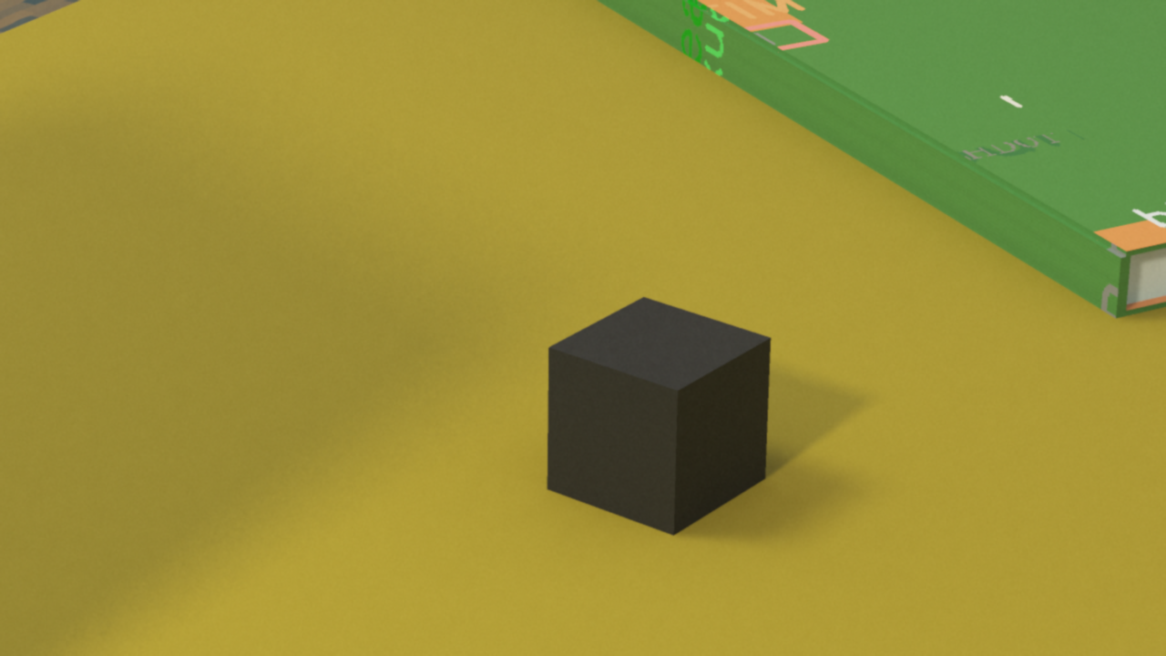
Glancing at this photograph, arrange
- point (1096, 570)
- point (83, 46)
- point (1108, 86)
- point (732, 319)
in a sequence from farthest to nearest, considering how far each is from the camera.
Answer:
1. point (83, 46)
2. point (1108, 86)
3. point (732, 319)
4. point (1096, 570)

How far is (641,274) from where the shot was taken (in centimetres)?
59.1

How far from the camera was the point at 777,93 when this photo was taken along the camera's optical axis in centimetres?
66.0

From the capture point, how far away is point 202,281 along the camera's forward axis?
1.922ft

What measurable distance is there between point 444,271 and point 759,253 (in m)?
0.054

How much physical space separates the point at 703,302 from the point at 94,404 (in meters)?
0.104

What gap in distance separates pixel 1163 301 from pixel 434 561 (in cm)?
14.8

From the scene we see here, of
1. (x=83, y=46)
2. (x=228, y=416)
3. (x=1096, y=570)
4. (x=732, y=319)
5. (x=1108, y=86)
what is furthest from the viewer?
(x=83, y=46)

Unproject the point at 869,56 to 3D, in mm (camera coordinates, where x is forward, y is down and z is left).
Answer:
(655, -50, -53)

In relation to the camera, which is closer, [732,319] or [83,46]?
[732,319]

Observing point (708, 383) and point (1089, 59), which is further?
point (1089, 59)

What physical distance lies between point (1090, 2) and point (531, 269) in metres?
0.151

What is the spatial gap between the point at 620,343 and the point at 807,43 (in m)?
0.164

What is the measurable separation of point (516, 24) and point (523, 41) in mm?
10

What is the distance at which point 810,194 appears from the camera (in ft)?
2.048

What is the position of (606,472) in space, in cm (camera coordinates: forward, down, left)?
(51.0, 2.1, -0.3)

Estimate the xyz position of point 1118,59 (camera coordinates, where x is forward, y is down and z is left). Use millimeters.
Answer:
(655, -50, -100)

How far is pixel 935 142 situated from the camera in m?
0.617

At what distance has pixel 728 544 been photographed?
0.504 meters

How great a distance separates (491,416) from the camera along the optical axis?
21.29 inches

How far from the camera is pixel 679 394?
49.7 cm

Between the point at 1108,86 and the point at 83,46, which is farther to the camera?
the point at 83,46

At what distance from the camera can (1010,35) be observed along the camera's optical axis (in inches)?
26.24
